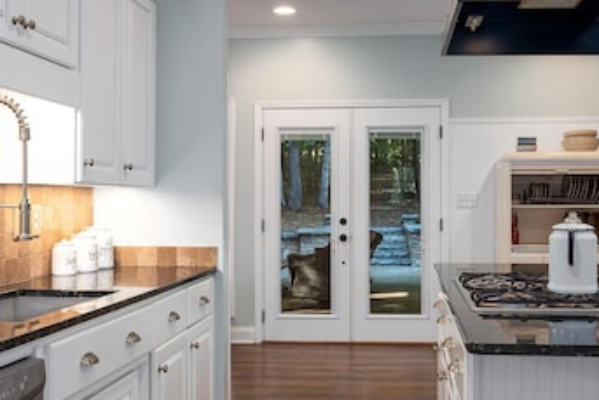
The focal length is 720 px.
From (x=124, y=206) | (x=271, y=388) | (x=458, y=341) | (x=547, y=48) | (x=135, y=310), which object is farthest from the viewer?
(x=271, y=388)

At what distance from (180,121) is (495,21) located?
62.9 inches

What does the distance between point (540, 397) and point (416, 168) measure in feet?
14.5

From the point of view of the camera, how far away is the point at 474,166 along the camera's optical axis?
6.00m

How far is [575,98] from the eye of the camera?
587cm

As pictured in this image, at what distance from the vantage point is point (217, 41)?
142 inches

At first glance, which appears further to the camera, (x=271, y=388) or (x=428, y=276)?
(x=428, y=276)

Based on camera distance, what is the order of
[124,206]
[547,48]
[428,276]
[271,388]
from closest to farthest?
[547,48]
[124,206]
[271,388]
[428,276]

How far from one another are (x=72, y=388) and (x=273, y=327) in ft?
14.0

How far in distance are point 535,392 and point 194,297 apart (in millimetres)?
1833

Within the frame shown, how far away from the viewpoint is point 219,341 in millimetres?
3618

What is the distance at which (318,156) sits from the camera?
6.24 m

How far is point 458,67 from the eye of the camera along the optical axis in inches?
238

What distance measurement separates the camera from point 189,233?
3589mm

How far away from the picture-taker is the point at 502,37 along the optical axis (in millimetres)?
3048

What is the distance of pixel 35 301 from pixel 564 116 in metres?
4.63

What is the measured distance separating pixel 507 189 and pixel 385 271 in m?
1.29

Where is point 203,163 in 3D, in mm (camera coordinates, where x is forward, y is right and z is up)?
(3592, -471, 180)

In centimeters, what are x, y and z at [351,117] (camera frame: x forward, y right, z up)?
(616, 46, 71)

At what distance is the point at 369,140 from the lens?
20.2 feet

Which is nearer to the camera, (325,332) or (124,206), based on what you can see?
(124,206)

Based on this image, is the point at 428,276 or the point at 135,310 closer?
the point at 135,310

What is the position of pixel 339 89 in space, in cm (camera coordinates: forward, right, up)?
(618, 35, 95)
